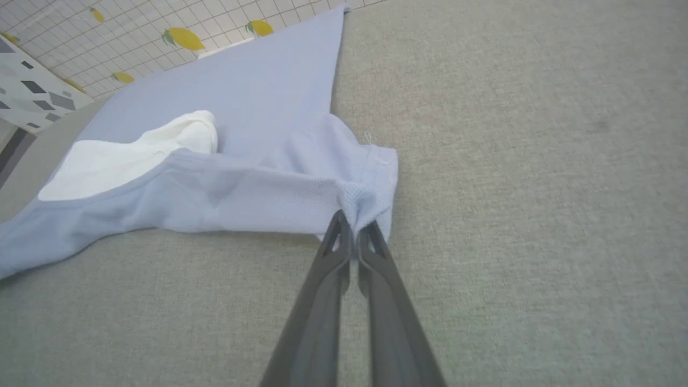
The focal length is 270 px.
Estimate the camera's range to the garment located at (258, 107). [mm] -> The depth is 258 mm.
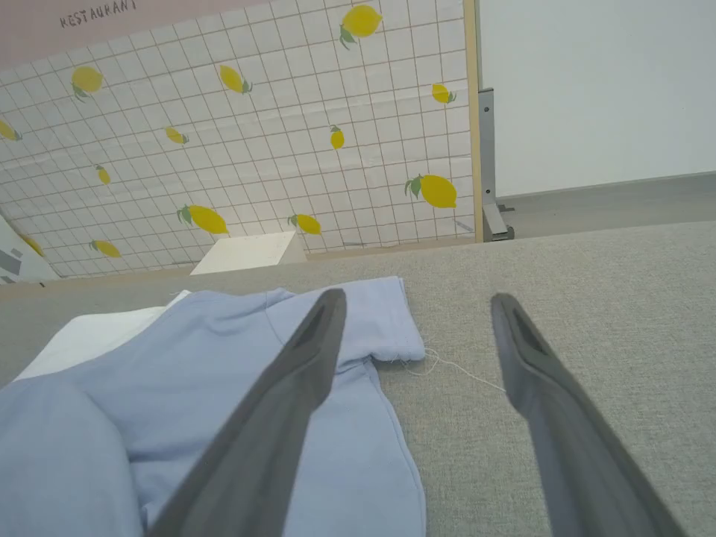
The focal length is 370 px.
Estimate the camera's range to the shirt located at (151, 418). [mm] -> The depth is 263 mm.
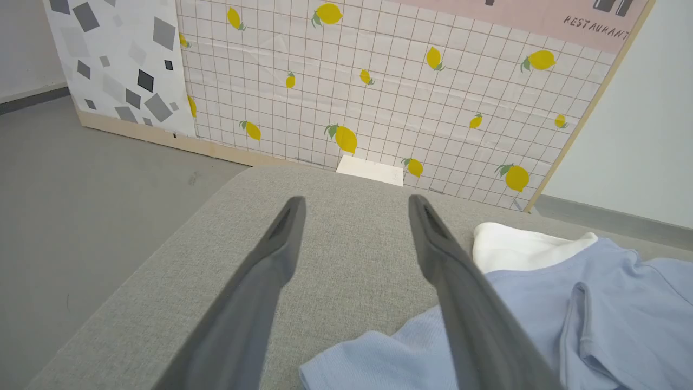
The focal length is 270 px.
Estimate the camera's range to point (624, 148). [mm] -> The depth is 899 mm.
